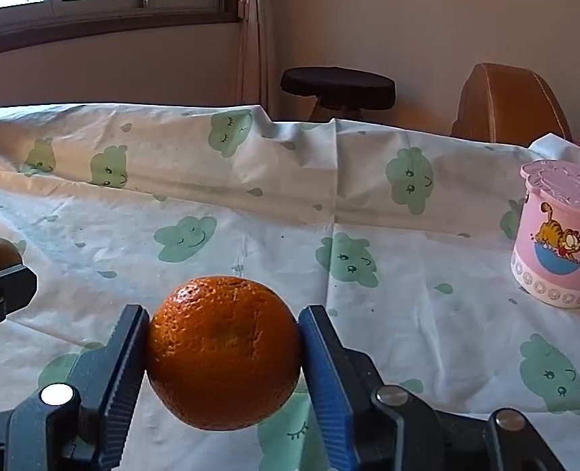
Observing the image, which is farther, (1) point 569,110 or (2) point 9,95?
(1) point 569,110

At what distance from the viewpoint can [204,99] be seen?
2.08m

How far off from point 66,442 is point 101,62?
166.5 centimetres

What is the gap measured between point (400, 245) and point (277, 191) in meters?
0.11

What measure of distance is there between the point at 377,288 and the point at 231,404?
0.625 ft

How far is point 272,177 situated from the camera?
35.6 cm

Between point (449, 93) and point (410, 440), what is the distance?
241.6 cm

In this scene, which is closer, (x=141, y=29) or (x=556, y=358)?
(x=556, y=358)

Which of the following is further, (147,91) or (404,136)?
(147,91)

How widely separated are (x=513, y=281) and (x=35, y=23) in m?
1.56

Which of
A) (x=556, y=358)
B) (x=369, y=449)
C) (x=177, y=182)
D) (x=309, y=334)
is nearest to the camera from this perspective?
(x=369, y=449)

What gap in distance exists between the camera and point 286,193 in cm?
35.4

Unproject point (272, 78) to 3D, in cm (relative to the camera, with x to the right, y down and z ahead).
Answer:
(-8.6, -91.8, 230.5)

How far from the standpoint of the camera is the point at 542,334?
0.775 ft

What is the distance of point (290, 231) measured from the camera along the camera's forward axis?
32.6cm

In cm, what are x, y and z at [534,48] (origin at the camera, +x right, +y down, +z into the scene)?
(139.6, -96.8, 181.5)

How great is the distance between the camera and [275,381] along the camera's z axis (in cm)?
10.3

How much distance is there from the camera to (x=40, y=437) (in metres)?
0.06

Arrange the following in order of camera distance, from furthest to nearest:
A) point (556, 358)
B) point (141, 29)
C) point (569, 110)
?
point (569, 110) → point (141, 29) → point (556, 358)

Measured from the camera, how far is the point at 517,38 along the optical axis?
6.007 feet

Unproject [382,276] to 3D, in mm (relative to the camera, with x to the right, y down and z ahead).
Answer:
(66, 29, 286)

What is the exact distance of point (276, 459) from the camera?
6.28 inches

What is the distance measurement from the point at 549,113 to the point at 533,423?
3.855ft
